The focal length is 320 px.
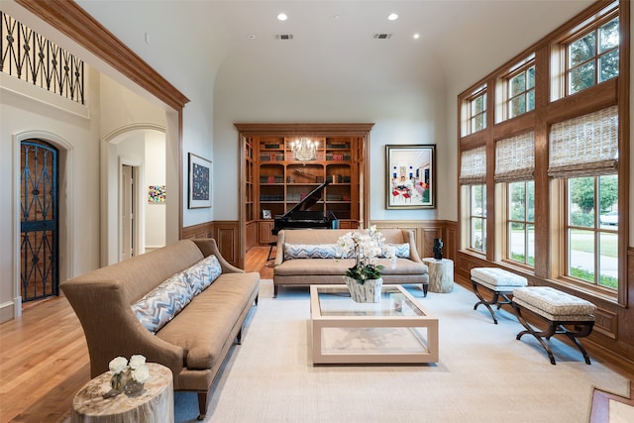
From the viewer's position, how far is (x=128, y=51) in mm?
3061

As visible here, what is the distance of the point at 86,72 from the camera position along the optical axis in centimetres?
489

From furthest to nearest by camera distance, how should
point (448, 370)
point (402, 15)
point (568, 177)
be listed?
1. point (402, 15)
2. point (568, 177)
3. point (448, 370)

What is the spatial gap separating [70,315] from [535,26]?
6375 millimetres

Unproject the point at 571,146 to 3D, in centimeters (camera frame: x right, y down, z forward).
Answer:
(257, -66, 327)

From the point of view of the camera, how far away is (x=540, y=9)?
142 inches

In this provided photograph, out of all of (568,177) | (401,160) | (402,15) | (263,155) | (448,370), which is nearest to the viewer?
(448,370)

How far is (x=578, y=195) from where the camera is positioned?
335cm

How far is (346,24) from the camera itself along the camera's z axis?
5.06 m

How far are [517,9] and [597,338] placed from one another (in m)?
3.70

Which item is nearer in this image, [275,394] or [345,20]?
[275,394]

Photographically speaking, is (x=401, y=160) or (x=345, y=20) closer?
(x=345, y=20)

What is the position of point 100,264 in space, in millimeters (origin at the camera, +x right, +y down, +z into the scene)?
(-3488, 862, 5203)

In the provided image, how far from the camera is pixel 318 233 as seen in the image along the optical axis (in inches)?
204

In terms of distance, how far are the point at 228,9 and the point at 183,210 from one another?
293 cm

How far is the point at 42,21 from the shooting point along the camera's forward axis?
7.09 feet

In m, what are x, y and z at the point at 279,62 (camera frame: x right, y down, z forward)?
(-0.68, -2.72, 5.91)

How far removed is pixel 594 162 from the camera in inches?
117

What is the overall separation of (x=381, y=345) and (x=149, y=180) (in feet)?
22.6

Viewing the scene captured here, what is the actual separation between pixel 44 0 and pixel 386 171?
17.1 ft

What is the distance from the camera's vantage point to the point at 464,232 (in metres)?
5.62

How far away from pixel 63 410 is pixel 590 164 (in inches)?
181

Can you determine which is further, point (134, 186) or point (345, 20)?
point (134, 186)
